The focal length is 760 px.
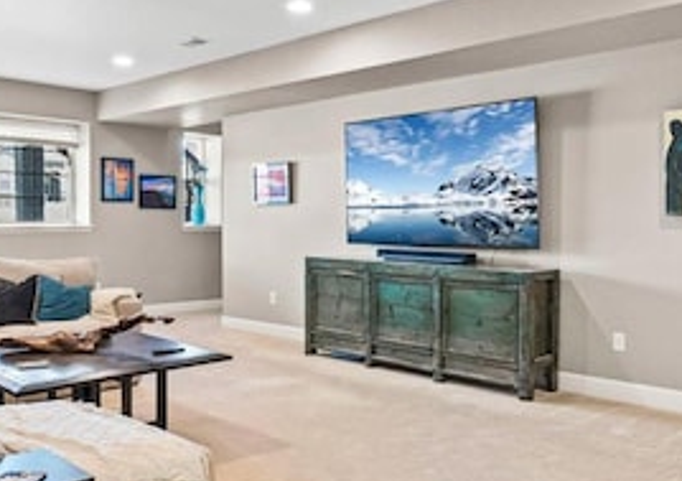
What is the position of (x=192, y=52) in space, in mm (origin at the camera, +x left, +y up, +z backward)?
(1221, 1540, -6159)

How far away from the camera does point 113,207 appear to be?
325 inches

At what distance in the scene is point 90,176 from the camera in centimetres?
806

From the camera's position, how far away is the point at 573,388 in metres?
4.96

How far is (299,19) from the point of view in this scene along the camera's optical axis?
5.18 meters

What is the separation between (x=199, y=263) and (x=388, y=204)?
12.5 ft

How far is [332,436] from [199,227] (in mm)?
5587

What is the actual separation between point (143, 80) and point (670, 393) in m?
5.40

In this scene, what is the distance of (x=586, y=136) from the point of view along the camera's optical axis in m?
4.90

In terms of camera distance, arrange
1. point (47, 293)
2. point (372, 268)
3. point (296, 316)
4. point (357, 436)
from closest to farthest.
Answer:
point (357, 436), point (47, 293), point (372, 268), point (296, 316)

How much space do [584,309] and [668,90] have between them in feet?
4.75

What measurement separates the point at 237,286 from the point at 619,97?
425 cm

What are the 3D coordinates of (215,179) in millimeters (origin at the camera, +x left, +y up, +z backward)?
(1603, 776, -9560)

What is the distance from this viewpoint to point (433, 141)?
5639 millimetres

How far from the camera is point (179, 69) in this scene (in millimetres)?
6901

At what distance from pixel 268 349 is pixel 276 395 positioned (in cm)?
166

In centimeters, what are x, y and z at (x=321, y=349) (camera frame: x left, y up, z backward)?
(16, -90, -621)

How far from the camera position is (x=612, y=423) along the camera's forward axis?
13.8 feet

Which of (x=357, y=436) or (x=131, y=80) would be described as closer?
(x=357, y=436)

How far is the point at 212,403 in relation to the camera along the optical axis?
4.54 metres

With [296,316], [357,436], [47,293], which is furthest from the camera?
[296,316]

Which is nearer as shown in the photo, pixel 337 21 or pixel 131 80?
pixel 337 21

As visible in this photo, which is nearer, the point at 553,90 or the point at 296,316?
the point at 553,90
